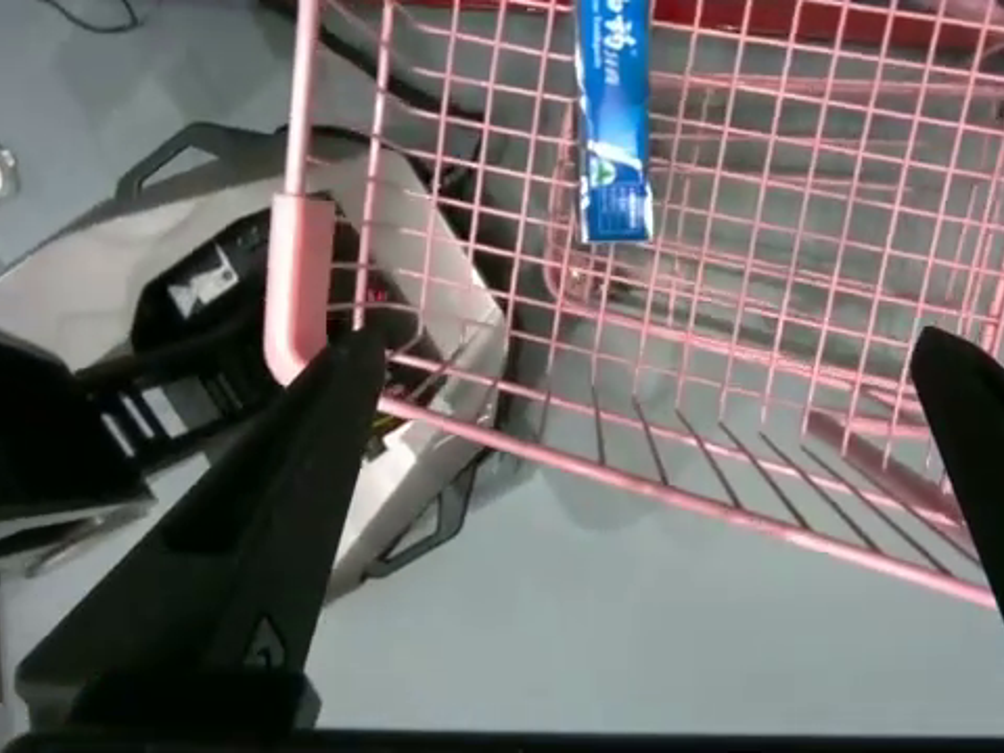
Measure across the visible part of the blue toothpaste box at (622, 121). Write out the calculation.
Actual size: about 3.2 cm
Opposite edges: (583, 122), (648, 121)
Size in pixels = sqrt((648 - 583)^2 + (122 - 121)^2) = 65 px
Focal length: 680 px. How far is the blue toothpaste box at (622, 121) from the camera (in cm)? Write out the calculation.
Depth = focal length * actual size / size in pixels = 680 * 3.2 / 65 = 33.5 cm
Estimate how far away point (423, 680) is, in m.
1.066
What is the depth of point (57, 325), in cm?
79.7
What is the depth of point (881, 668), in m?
0.962
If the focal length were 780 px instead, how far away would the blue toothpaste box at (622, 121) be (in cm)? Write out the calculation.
Depth = focal length * actual size / size in pixels = 780 * 3.2 / 65 = 38.4 cm
